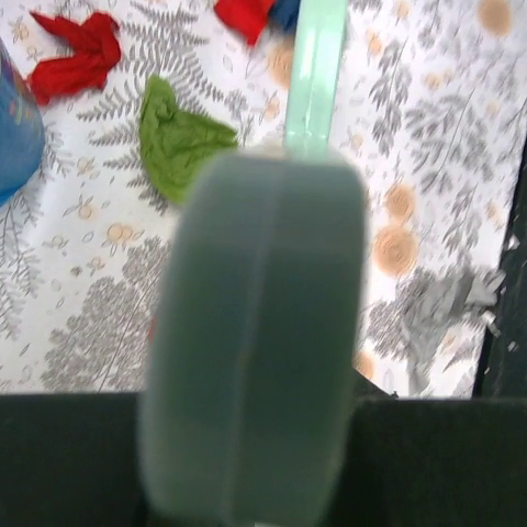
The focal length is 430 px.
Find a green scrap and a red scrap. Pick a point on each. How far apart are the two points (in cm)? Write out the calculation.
Green scrap: pixel (178, 137), depth ~ 30.0 cm
Red scrap: pixel (64, 76), depth ~ 28.9 cm
Gap in the image plane ~ 8.5 cm
Depth gap = 30.0 - 28.9 = 1.1 cm
Total distance = sqrt(gap in the image plane**2 + depth gap**2) = sqrt(8.5**2 + 1.1**2) = 8.6 cm
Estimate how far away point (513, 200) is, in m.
0.409
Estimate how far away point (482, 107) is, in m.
0.404
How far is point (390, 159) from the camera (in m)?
0.371
